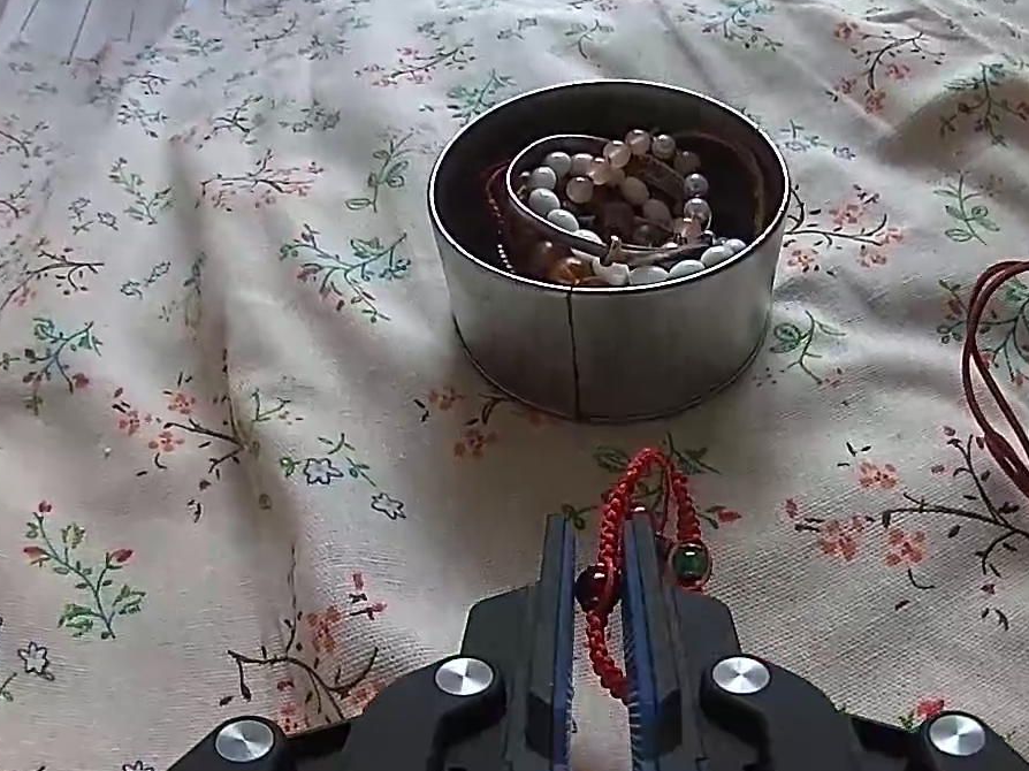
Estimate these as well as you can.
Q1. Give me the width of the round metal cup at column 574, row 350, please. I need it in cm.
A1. Approximately 9.1 cm

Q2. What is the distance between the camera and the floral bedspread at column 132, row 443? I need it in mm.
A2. Approximately 188 mm

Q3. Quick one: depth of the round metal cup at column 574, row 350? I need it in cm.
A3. Approximately 17.2 cm

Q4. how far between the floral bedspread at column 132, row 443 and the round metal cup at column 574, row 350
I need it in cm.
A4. Approximately 14.2 cm

